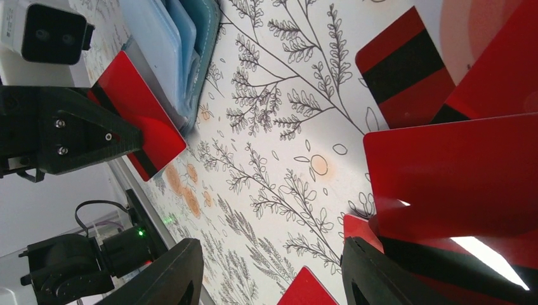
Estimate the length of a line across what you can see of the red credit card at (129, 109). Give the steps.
Real span ≈ 8.4 cm
Edge pixels: (104, 71), (166, 164)
Span in pixels = sqrt((166 - 104)^2 + (164 - 71)^2) = 112 px
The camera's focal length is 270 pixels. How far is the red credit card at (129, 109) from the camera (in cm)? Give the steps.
Distance from the camera = focal length * real span / span in pixels = 270 * 8.4 / 112 = 20.2 cm
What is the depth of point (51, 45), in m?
0.201
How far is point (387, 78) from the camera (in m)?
0.080
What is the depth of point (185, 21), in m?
0.142
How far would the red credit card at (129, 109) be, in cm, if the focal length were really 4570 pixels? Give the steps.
Distance from the camera = focal length * real span / span in pixels = 4570 * 8.4 / 112 = 342.8 cm
